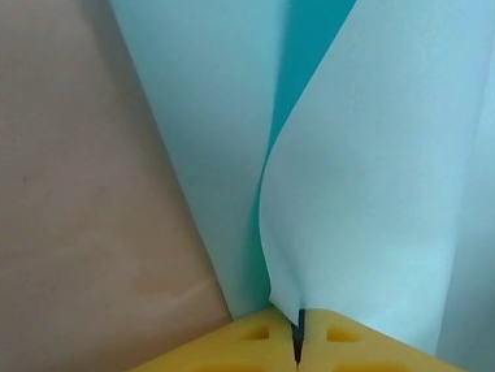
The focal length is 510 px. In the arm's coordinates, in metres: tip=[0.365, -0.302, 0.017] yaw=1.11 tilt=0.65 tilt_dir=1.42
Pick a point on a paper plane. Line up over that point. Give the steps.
Paper plane: pixel (407, 93)
Going straight down, the gripper lands at: (289, 328)
Gap right in the image ≈ 0.018 m
Gap up in the image ≈ 0.044 m
Image right, in the arm's axes = (cos(yaw), sin(yaw)) = (cos(1.11), sin(1.11)) = (0.445, 0.896)
Image up, in the arm's axes = (-sin(yaw), cos(yaw)) = (-0.896, 0.445)
Move = gap right × image right + gap up × image up = 0.018 × (0.445, 0.896) + 0.044 × (-0.896, 0.445) = (-0.031, 0.036) m
Goal = tip + move = (0.365, -0.302) + (-0.031, 0.036) = (0.334, -0.266) m
Distance to move = √((-0.031)² + 0.036²) = 0.048 m
Lined up to begin with (within 0.02 m)? 0.048 ≥ 0.02, so no
